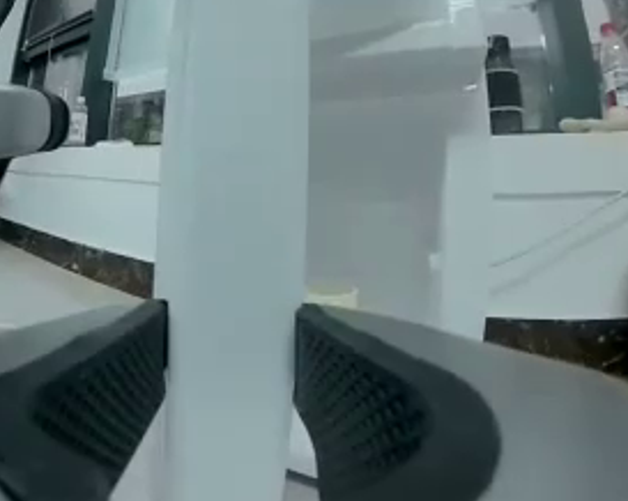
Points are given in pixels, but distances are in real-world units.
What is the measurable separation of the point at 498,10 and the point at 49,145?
107.8 cm

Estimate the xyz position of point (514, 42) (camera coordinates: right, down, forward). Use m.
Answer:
(0.556, -0.493, 0.778)

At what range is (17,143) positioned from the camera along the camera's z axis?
81 millimetres

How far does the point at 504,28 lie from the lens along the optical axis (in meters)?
0.776

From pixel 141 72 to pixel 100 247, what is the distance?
2.739 feet

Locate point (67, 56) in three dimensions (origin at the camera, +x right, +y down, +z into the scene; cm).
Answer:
(-140.5, -106.1, 144.2)

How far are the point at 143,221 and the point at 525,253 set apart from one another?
2.511ft

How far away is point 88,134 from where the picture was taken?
4.005ft

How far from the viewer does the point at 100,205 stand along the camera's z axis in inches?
32.61

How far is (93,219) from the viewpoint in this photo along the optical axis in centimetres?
84.3

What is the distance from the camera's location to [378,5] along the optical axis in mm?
232

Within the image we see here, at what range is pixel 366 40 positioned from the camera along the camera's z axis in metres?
0.249

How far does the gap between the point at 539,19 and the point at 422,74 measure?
0.804 m

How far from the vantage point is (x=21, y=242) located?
100.7 centimetres

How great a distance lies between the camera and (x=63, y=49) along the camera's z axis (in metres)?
1.369

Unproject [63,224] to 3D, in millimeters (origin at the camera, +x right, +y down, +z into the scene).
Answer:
(-757, -39, 899)
